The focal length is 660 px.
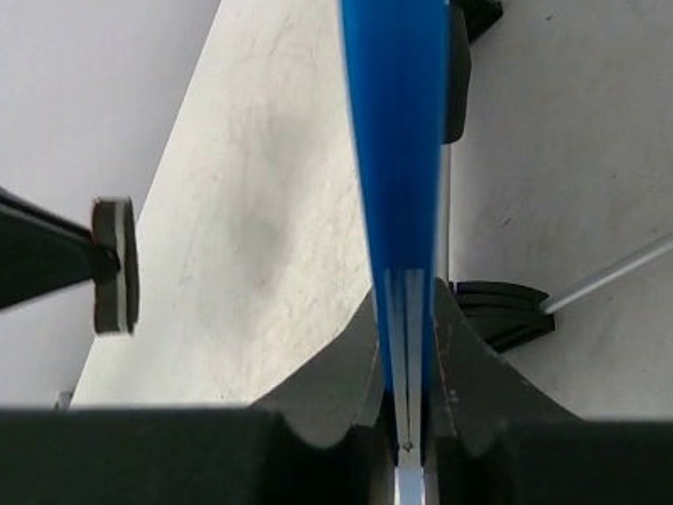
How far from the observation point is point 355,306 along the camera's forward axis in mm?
311

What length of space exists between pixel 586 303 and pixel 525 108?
8.5 centimetres

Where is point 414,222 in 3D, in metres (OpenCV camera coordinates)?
(0.008, -0.003, 0.069)

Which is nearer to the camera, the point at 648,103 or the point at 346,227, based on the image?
the point at 648,103

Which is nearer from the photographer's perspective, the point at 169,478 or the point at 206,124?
the point at 169,478

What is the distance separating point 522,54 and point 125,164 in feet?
2.114

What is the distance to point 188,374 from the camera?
0.484 metres

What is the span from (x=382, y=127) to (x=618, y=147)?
0.527ft

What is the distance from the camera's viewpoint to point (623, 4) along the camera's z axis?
0.211 meters

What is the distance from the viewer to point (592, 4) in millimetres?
224

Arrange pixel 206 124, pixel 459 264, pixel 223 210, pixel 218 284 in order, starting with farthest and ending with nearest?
pixel 206 124
pixel 223 210
pixel 218 284
pixel 459 264

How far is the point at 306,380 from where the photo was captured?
0.089 m

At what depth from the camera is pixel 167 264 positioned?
0.627 m

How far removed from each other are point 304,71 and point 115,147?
0.412m

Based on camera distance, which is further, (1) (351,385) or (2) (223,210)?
(2) (223,210)

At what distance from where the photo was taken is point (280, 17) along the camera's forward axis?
54.9 cm

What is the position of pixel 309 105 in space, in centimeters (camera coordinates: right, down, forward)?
(-1.7, -9.8, 43.6)

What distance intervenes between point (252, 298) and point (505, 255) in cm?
22.7

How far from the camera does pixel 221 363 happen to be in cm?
43.6

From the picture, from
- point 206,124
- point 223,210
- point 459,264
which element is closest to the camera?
point 459,264

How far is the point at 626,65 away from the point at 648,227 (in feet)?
0.195

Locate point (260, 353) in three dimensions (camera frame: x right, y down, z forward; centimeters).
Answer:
(-4.2, 5.7, 38.9)

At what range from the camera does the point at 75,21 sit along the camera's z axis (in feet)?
2.464
